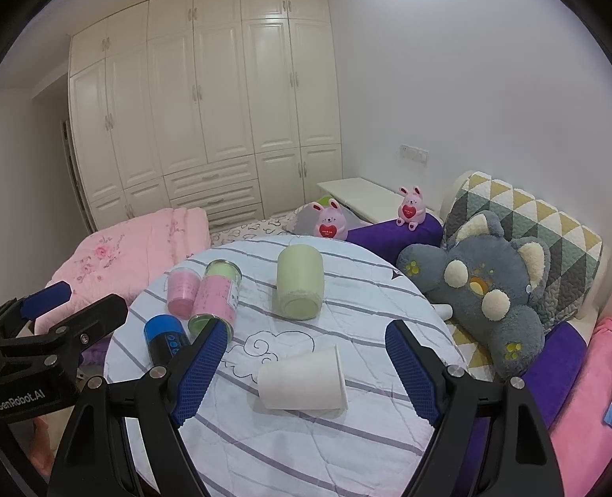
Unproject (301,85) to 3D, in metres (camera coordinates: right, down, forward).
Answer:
(-0.034, -1.381, 1.721)

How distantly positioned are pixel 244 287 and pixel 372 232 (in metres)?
0.565

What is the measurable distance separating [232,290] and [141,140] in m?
1.900

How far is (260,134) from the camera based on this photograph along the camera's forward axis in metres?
1.832

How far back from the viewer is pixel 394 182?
1543 millimetres

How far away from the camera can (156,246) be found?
99.4cm

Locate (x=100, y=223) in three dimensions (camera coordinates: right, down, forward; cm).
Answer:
(-184.5, -25.5, 160.4)

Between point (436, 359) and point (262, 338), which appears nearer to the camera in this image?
point (436, 359)

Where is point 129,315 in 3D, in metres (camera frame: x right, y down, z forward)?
(-0.340, 0.124, 0.365)

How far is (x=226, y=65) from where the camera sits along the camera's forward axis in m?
1.447

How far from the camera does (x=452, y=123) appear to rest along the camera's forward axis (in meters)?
0.927

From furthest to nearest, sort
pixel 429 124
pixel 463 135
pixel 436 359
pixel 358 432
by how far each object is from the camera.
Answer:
1. pixel 429 124
2. pixel 463 135
3. pixel 358 432
4. pixel 436 359

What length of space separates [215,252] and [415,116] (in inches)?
51.04

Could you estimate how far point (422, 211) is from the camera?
0.861 metres

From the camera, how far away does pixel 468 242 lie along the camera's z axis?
2.266 ft

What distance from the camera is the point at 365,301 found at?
1.215 ft

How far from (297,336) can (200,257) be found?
0.327 meters

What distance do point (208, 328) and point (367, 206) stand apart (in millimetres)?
1369

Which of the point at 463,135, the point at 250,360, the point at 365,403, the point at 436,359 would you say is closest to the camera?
the point at 436,359

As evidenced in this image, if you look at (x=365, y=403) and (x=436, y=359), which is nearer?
(x=436, y=359)

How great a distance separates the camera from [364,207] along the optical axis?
1365 millimetres

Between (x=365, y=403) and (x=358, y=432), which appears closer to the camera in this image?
(x=358, y=432)

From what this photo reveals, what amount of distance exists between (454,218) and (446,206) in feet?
0.275
